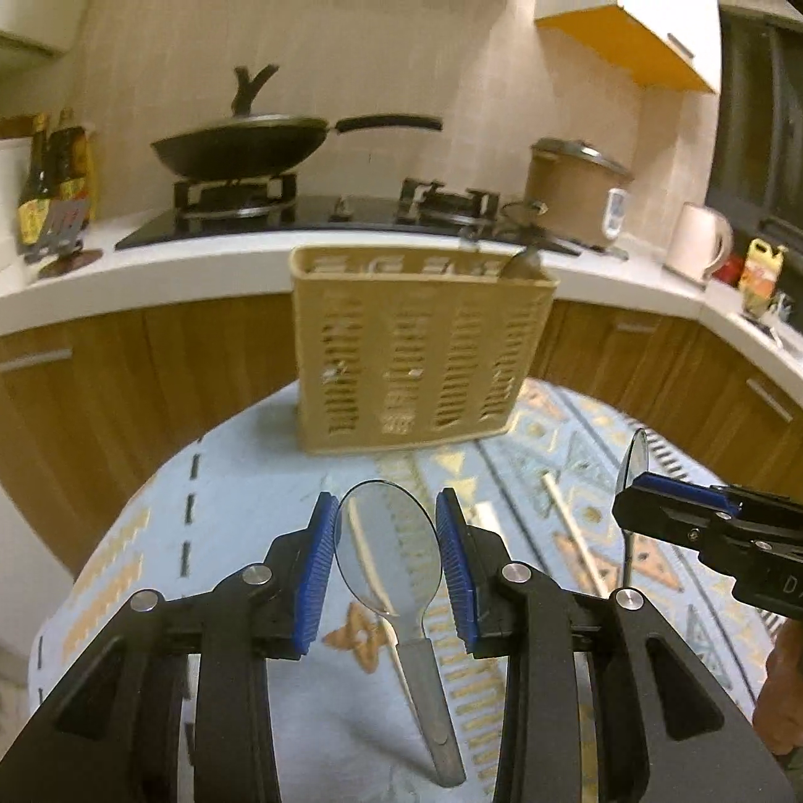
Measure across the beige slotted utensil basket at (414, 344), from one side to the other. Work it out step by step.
Real size ≈ 15.9 cm
Edge pixels: (423, 248), (425, 445)
Size in pixels = √((425 - 423)² + (445 - 248)²) = 197 px
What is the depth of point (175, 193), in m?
0.525
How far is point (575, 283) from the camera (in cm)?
49.8
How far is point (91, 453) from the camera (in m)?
0.432
